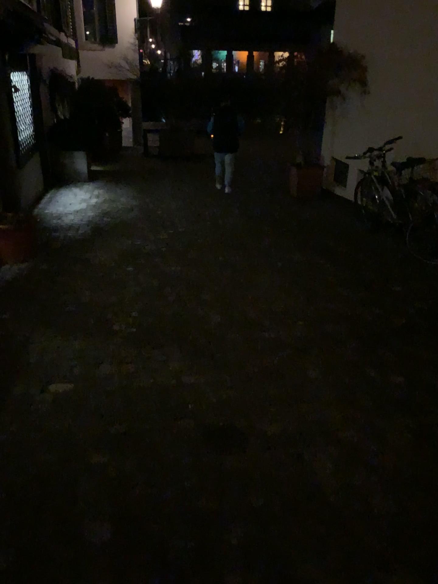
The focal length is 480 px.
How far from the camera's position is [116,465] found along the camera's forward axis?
1898 mm

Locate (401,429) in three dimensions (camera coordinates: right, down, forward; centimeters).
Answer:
(82, 64, 218)

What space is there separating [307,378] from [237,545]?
1153 millimetres

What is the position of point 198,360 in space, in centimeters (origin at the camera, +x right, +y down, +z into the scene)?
(-11, 42, 275)

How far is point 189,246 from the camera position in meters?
4.99

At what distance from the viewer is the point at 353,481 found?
73.5 inches

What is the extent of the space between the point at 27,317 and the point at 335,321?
6.86 ft

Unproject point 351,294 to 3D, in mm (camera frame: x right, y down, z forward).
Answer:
(1069, 70, 3891)

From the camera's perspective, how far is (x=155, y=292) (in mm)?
3738

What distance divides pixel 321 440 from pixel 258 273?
2311mm

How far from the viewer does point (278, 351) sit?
2889 millimetres

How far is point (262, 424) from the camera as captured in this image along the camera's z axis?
219cm

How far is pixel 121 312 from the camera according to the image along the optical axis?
335cm

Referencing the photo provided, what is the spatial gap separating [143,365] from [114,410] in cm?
46

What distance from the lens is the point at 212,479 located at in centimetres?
185

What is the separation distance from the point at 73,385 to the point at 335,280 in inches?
99.6

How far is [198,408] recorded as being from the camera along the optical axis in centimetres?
230
